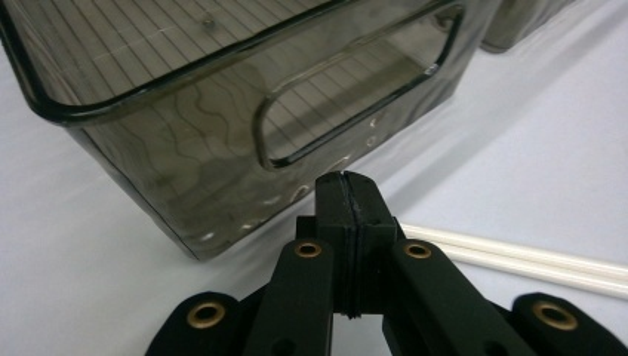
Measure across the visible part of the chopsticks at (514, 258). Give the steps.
Physical size ≈ 1.1 cm
Edges: (512, 273), (517, 246)
Size in the image = sqrt((517 - 512)^2 + (273 - 246)^2) = 27 px
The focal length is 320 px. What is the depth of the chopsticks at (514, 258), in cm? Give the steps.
Distance from the camera = focal length * physical size / size in the image = 320 * 1.1 / 27 = 13.0 cm
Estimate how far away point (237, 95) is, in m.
0.071
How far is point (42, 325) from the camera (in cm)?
10.8
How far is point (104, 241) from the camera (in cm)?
12.5
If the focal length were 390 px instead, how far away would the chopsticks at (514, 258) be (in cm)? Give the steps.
Distance from the camera = focal length * physical size / size in the image = 390 * 1.1 / 27 = 15.9 cm
